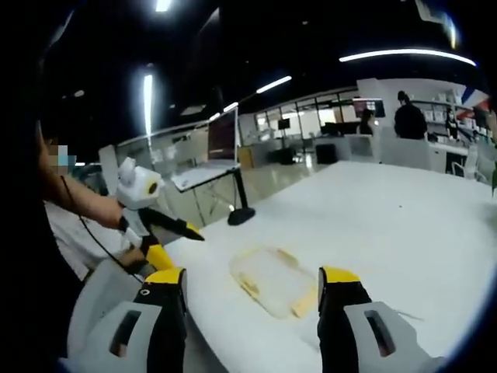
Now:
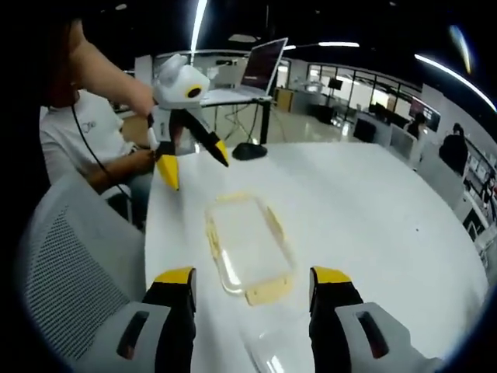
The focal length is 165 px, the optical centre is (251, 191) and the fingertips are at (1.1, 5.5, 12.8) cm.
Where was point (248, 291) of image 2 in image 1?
[293, 306]
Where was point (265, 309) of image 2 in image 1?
[311, 315]
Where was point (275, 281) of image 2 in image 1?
[308, 293]
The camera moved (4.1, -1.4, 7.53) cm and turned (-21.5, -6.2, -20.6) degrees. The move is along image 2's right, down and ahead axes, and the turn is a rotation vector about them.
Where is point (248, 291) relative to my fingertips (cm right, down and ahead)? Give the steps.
In image 1: (293, 306)
Lens distortion: too large to triangulate
Depth by eye ≈ 18.7 cm
Right of the camera ≈ -0.3 cm
Down from the camera ≈ 13.1 cm
Offset = (right, down, depth) - fingertips = (-0.3, 13.1, 18.7) - (1.1, 5.5, 12.8) = (-1.4, 7.6, 5.9) cm
If I closed now, would that point be between the fingertips? no
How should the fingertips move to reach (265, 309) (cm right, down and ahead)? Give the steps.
In image 1: (311, 315)
Lens distortion: too large to triangulate
Depth by eye ≈ 16.9 cm
Right of the camera ≈ 1.8 cm
Down from the camera ≈ 14.9 cm
Offset = (right, down, depth) - fingertips = (1.8, 14.9, 16.9) - (1.1, 5.5, 12.8) = (0.7, 9.4, 4.1) cm
If I closed now, would that point be between the fingertips? no
